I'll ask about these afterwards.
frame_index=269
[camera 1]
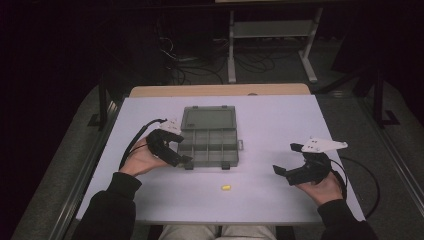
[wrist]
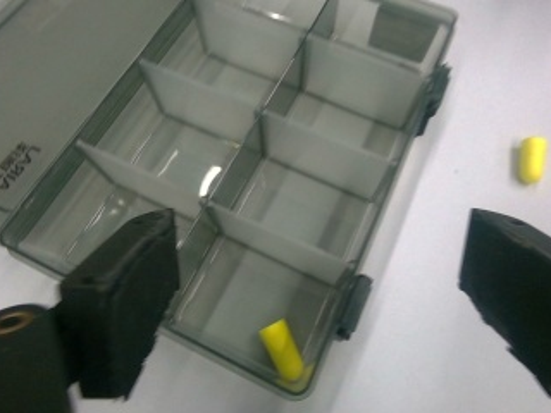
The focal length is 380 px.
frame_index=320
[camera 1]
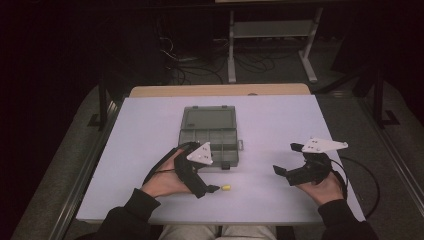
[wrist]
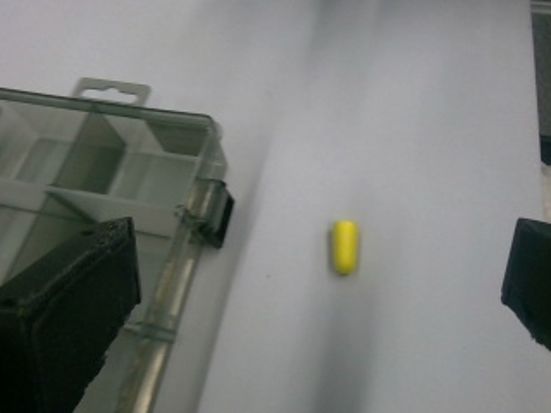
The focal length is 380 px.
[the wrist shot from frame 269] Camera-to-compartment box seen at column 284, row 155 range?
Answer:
0.192 meters
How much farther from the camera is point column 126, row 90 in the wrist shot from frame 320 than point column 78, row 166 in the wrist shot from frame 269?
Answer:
0.029 meters
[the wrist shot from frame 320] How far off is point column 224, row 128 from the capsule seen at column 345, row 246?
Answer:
0.104 meters
